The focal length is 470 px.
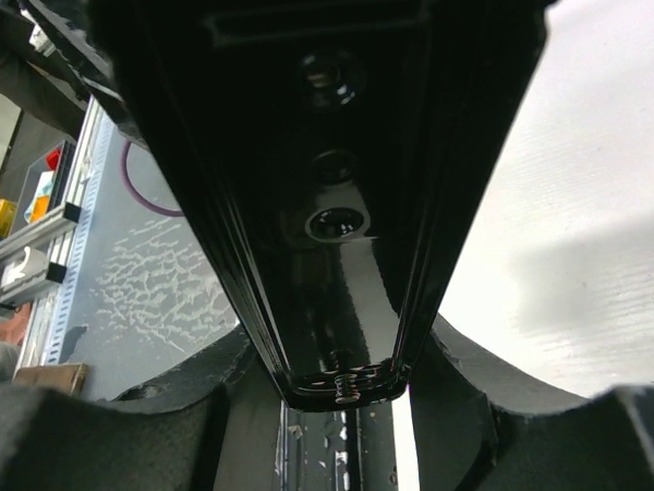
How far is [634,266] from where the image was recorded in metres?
0.29

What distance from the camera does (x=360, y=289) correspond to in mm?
77

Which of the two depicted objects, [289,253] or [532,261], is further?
[532,261]

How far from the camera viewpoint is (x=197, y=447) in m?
0.05

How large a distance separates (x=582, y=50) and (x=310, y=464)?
15.52 inches

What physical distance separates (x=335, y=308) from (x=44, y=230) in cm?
86.1

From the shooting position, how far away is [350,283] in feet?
0.25

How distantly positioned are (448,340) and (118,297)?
60.6 cm

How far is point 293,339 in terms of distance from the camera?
3.64 inches

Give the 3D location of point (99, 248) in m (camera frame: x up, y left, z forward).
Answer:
(-0.004, 0.332, 0.706)

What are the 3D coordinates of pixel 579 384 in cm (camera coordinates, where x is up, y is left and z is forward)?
(-8.7, -15.7, 28.3)

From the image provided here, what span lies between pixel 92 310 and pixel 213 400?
659 mm

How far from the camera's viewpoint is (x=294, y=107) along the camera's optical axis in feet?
0.16

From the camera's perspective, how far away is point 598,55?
0.36m

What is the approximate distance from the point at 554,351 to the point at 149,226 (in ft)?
1.73

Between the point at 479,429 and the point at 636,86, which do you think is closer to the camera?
the point at 479,429

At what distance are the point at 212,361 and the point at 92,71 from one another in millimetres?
132

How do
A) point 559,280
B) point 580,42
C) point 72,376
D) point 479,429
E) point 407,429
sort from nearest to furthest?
1. point 479,429
2. point 559,280
3. point 407,429
4. point 580,42
5. point 72,376

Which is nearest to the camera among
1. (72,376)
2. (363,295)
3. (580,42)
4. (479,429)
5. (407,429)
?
(479,429)

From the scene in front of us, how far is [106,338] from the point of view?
60.7 centimetres

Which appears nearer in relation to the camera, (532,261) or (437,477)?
(437,477)

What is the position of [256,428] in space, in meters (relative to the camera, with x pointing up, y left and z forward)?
(-0.034, 0.013, 0.088)

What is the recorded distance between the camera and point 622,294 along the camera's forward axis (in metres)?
0.29
